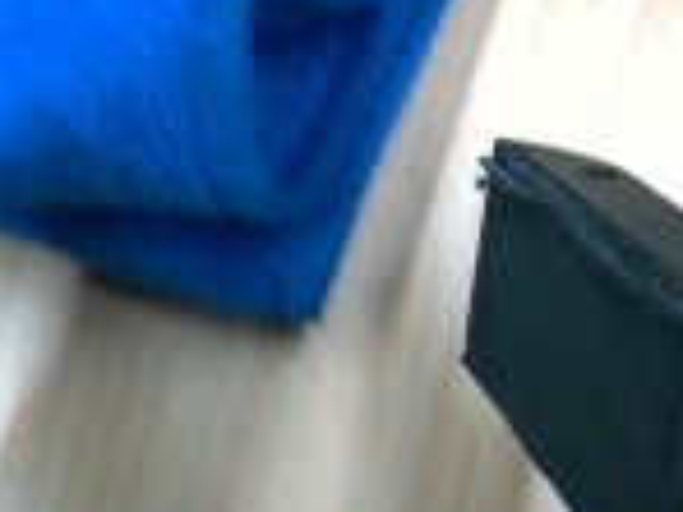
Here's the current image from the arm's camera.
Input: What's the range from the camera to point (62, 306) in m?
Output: 0.119
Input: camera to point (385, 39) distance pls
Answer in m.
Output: 0.128
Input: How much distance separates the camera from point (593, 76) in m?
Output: 0.131
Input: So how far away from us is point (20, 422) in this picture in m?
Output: 0.114
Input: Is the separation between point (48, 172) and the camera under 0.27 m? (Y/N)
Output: Y
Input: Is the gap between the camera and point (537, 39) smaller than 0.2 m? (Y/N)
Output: Y
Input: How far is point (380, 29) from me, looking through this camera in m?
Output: 0.128
